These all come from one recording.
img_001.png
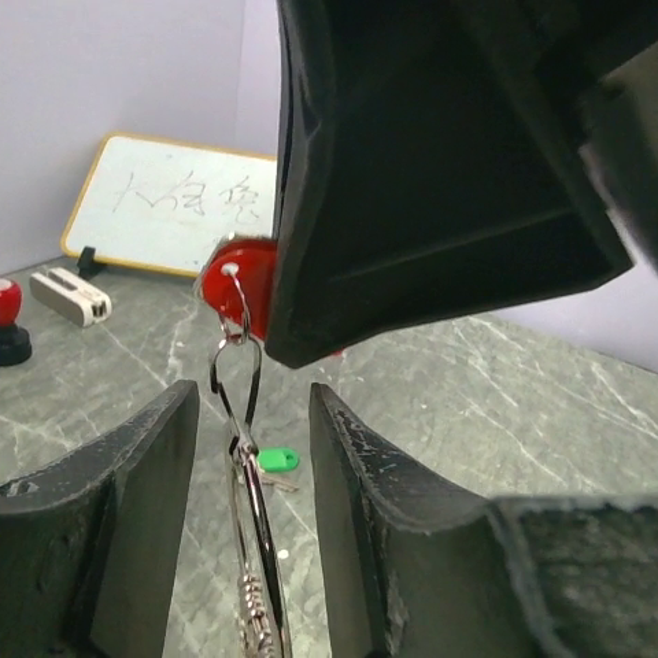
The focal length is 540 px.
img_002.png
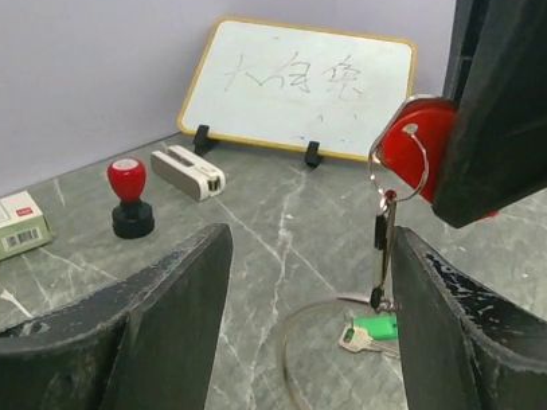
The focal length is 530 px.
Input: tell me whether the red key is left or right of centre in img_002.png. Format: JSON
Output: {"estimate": "right"}
